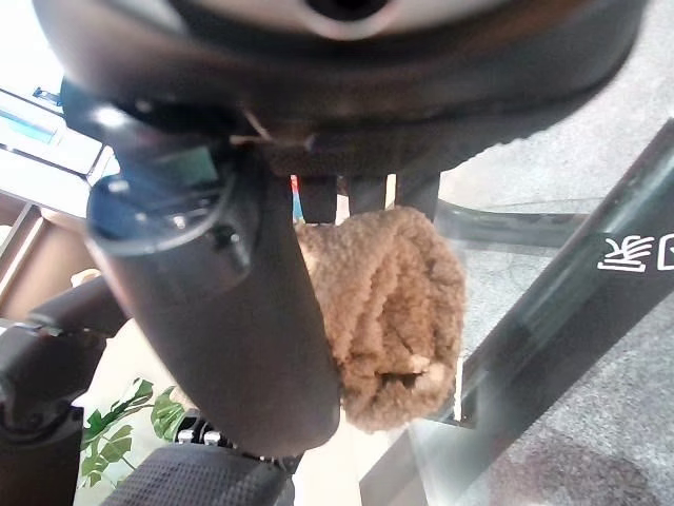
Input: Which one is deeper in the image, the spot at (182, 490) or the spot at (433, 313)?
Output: the spot at (182, 490)
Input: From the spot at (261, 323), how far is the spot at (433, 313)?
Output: 5.0 centimeters
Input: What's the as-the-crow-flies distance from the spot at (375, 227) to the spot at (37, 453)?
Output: 15.8 centimeters
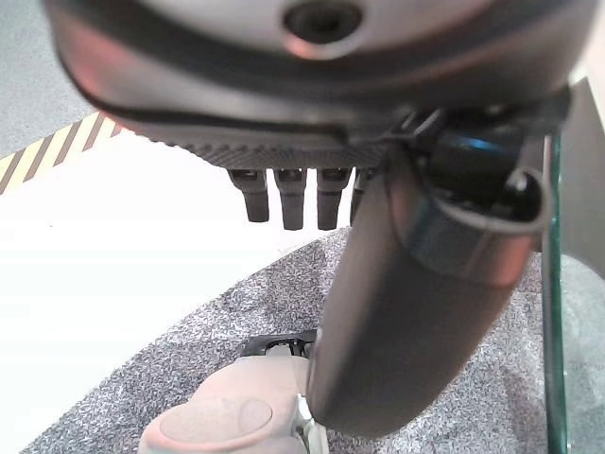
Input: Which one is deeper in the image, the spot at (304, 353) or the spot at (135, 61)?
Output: the spot at (304, 353)
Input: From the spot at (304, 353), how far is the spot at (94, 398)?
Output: 30.7 centimeters
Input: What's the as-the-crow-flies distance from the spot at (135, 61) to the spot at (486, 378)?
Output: 56.4 centimeters
